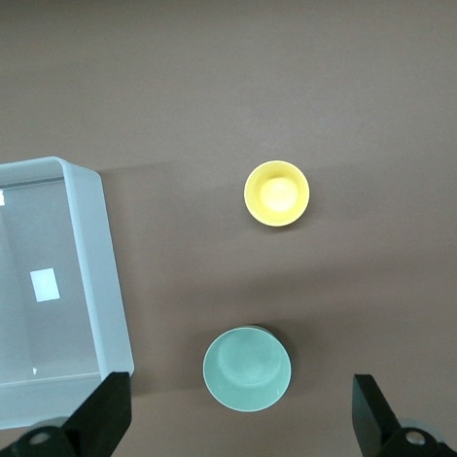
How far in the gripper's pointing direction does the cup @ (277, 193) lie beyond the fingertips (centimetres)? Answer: Roughly 34.6 centimetres ahead of the tips.
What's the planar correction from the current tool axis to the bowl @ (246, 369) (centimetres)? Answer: You'd move 2.1 centimetres to the left and 16.6 centimetres down.
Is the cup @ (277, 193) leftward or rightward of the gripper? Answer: I'd say right.
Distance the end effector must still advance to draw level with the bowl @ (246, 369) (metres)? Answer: Estimated 0.376 metres.
